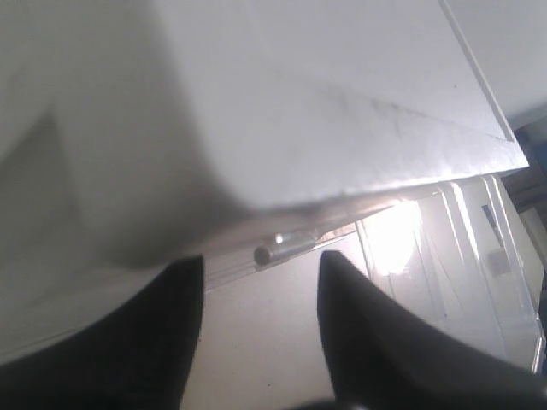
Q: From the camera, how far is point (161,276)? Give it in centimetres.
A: 9.7
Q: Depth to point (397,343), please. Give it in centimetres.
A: 7.1
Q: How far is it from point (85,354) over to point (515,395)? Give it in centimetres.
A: 5.8
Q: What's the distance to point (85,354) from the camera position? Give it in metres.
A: 0.063
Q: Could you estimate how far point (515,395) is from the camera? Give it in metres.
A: 0.052
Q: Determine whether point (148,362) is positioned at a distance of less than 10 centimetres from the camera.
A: Yes
